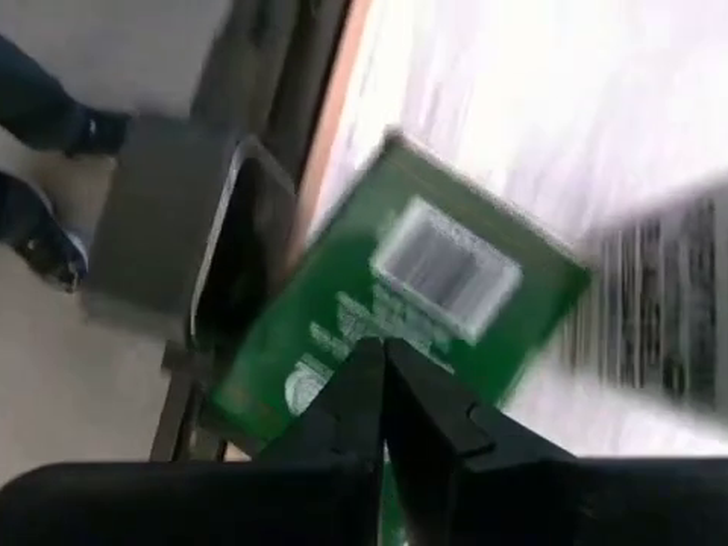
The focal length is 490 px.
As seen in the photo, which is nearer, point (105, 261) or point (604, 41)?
point (105, 261)

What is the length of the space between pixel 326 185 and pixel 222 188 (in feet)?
0.170

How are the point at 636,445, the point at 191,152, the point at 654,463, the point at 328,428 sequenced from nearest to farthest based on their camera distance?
1. the point at 654,463
2. the point at 328,428
3. the point at 191,152
4. the point at 636,445

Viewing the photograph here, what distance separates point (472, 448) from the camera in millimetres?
61

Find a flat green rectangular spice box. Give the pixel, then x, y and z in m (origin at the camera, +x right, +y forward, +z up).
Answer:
(399, 311), at (0.007, 0.102, -0.008)

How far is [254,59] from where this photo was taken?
12.4 centimetres

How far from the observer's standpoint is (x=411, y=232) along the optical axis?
10.7 centimetres

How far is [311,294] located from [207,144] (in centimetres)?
3.7

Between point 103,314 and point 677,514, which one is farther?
point 103,314

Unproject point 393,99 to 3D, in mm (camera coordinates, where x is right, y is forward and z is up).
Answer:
(8, 143, 50)

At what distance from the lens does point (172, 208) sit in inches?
3.31

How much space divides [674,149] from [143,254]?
0.461 ft

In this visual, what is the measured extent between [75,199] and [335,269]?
1.042 m

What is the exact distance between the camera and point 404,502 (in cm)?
8.3

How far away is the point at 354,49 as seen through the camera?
0.467ft

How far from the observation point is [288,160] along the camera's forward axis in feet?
0.436

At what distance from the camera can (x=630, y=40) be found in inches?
5.64

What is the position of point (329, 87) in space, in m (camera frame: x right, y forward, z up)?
(-0.010, 0.139, 0.053)
